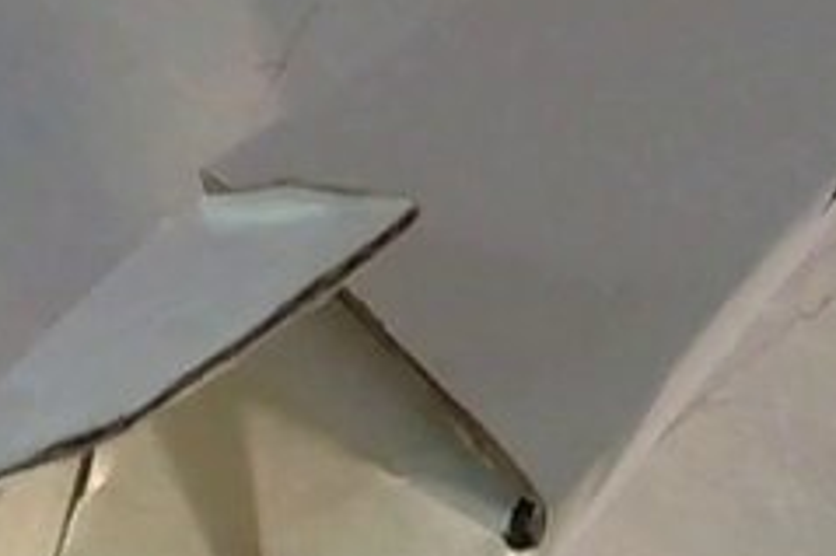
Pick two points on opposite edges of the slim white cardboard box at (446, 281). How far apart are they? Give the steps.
Actual size ≈ 3.7 cm
Edges: (265, 134), (645, 443)
Size in pixels = sqrt((645 - 265)^2 + (443 - 134)^2) = 490 px
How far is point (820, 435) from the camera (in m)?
0.22
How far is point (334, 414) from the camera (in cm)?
8.9
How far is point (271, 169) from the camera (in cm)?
10.6
